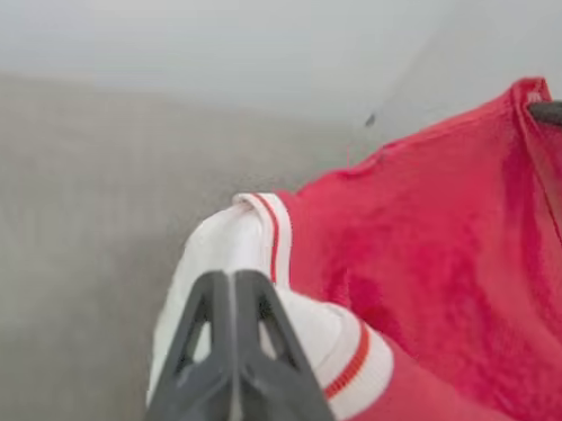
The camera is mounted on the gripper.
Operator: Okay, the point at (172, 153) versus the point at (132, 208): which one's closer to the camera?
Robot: point at (132, 208)
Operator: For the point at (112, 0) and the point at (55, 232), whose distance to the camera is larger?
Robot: point at (112, 0)
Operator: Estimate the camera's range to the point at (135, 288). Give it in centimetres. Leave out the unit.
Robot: 23.8
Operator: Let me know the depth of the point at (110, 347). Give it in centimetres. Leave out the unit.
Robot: 21.4
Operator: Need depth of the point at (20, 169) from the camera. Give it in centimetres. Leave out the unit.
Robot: 25.3
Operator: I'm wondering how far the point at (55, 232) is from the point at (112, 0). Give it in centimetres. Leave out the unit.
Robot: 28.6
